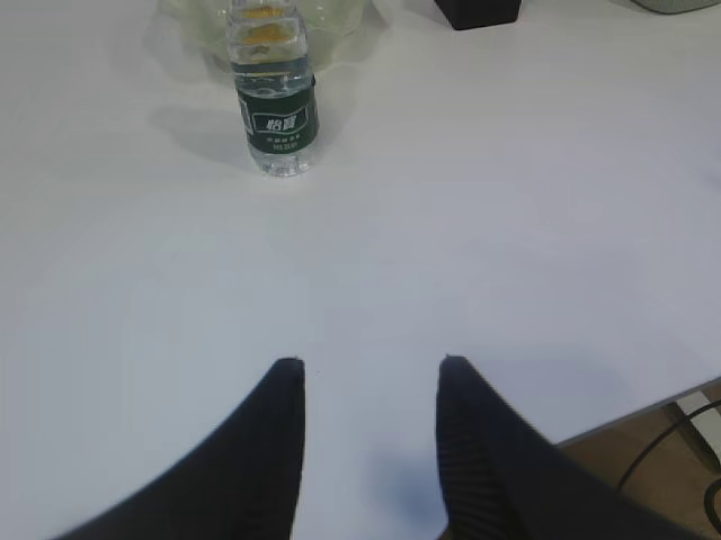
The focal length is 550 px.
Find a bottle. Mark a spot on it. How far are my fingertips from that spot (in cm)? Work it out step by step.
Where the fingertips would meet: pixel (371, 397), depth ≈ 12.0 cm
Bottle: pixel (266, 28), depth ≈ 37.4 cm
Forward = object depth - fingertip depth = 37.4 - 12.0 = 25.4 cm
Right of the fingertips ≈ -6.5 cm
Down from the fingertips ≈ -18.1 cm
Total distance = √(forward² + right² + down²) = √(25.4² + (-6.5)² + (-18.1)²) = 31.9 cm
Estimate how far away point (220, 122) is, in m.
0.509
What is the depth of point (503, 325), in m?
0.374
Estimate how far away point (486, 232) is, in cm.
42.5
